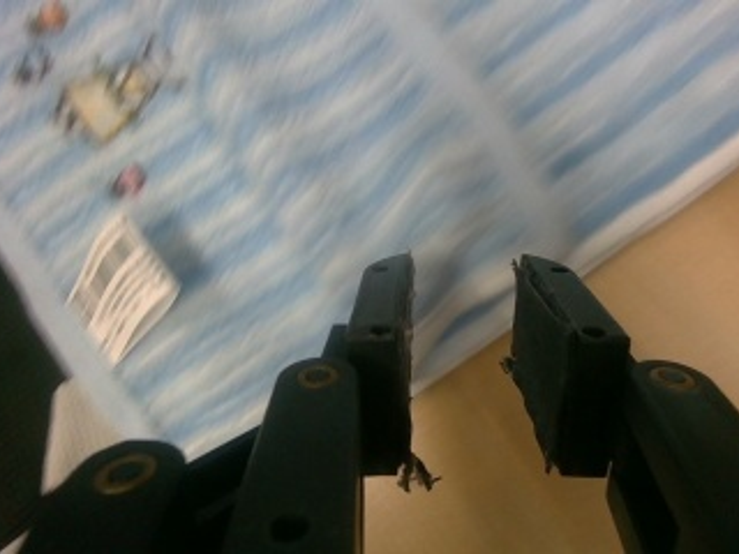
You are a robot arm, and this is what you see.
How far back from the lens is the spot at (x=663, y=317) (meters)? about 0.136 meters
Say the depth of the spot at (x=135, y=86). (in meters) about 0.165 meters
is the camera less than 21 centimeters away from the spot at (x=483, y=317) yep
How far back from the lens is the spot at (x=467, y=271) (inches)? about 5.7 inches
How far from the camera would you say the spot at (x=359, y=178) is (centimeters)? about 15.2 centimeters
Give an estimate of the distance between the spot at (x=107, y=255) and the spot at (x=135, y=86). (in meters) about 0.054 meters
